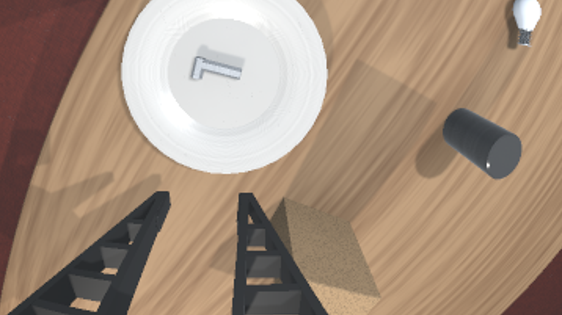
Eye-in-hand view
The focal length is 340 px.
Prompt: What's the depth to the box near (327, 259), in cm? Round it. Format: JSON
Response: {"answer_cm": 23}

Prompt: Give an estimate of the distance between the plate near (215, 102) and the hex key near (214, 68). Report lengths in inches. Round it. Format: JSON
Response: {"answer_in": 1}

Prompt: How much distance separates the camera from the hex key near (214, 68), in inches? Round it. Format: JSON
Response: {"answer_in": 9}

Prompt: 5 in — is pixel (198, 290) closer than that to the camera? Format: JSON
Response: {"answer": false}

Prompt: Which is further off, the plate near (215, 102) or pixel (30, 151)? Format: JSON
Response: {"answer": "pixel (30, 151)"}

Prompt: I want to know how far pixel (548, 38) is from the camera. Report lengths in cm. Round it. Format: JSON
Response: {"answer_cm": 25}

